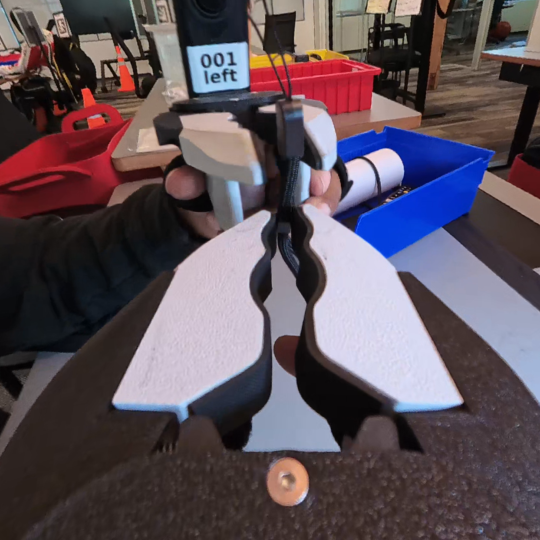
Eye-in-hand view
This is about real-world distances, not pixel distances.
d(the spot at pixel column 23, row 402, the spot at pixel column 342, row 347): 405 millimeters
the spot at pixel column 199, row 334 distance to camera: 79 millimeters
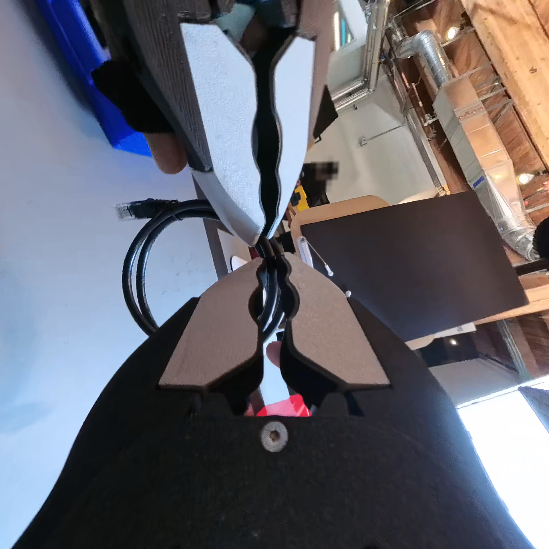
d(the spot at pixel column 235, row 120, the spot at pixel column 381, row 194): 4969 millimeters
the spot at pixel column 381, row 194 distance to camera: 4374 millimeters
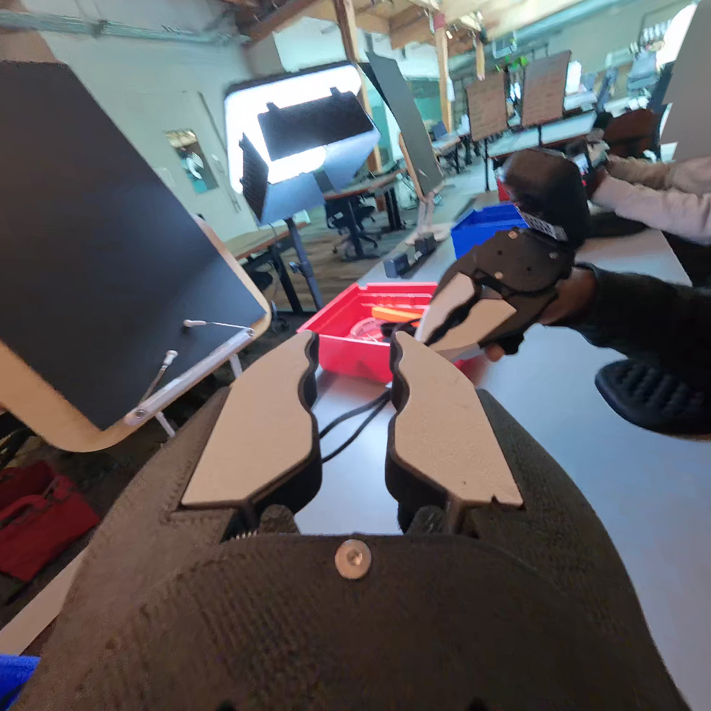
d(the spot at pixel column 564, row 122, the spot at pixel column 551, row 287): 3414 millimeters
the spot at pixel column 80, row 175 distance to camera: 404 millimeters
